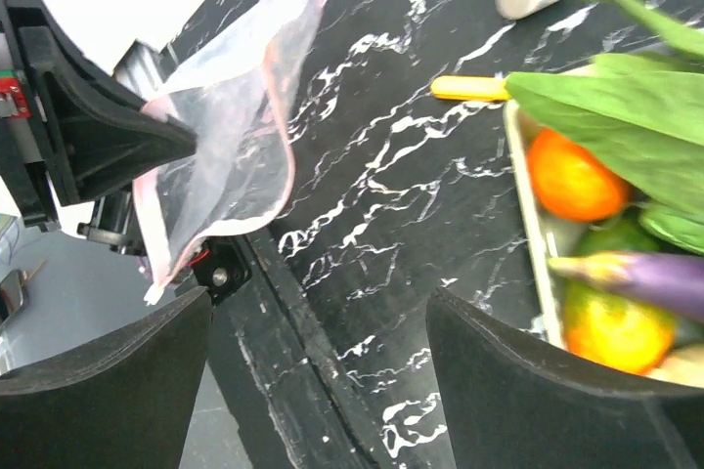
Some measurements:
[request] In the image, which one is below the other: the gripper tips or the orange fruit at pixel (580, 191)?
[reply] the gripper tips
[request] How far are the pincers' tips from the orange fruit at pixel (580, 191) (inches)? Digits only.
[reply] 8
